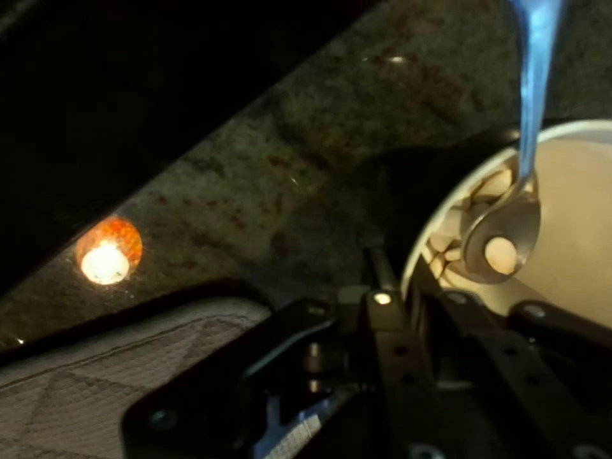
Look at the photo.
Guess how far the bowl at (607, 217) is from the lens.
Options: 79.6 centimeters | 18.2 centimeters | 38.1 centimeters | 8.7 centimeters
18.2 centimeters
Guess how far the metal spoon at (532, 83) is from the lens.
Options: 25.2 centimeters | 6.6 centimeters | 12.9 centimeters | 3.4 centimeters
12.9 centimeters
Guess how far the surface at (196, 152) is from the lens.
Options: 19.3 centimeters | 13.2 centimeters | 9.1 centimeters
19.3 centimeters
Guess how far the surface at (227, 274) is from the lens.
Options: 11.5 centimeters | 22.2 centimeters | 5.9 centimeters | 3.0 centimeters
22.2 centimeters
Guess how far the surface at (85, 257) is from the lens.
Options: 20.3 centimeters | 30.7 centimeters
20.3 centimeters
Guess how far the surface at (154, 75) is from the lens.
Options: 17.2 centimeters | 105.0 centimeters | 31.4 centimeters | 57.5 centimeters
17.2 centimeters
